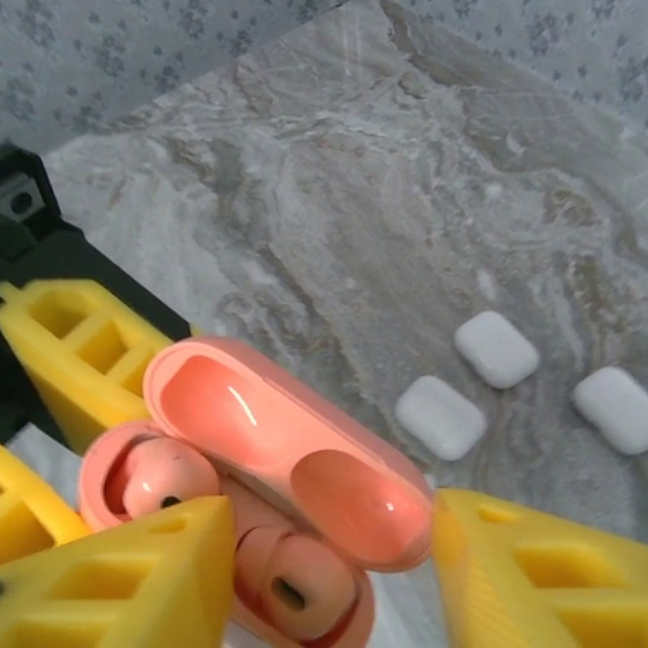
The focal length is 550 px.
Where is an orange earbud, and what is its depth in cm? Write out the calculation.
Pixel: (162, 474)
Opposite edges: (110, 488), (206, 459)
Size in the image = sqrt((206 - 110)^2 + (488 - 459)^2) = 100 px
Physical size ≈ 1.7 cm
Distance = focal length * physical size / size in the image = 550 * 1.7 / 100 = 9.3 cm
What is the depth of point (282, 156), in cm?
57.0
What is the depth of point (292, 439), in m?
0.095
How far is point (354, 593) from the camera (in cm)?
9.5
